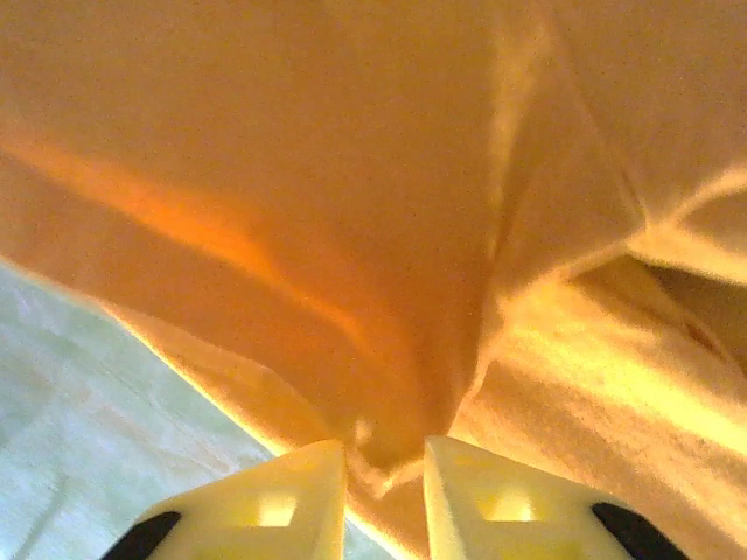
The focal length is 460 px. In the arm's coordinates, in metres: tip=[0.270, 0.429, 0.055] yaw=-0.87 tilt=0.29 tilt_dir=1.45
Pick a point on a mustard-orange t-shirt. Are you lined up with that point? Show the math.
Mustard-orange t-shirt: at (350, 233)
Where the gripper would land: (403, 400)
Gap right in the picture ≈ -0.013 m
Gap up in the picture ≈ 0.042 m
Picture right, in the arm's axes = (cos(yaw), sin(yaw)) = (cos(-0.87), sin(-0.87)) = (0.645, -0.764)
Picture up, in the arm's axes = (-sin(yaw), cos(yaw)) = (0.764, 0.645)
Move = gap right × picture right + gap up × picture up = -0.013 × (0.645, -0.764) + 0.042 × (0.764, 0.645) = (0.024, 0.037) m
Goal = tip + move = (0.270, 0.429) + (0.024, 0.037) = (0.294, 0.466) m
Length of the move = √(0.024² + 0.037²) = 0.044 m
Lined up (within 0.02 m)? 0.044 ≥ 0.02, so no
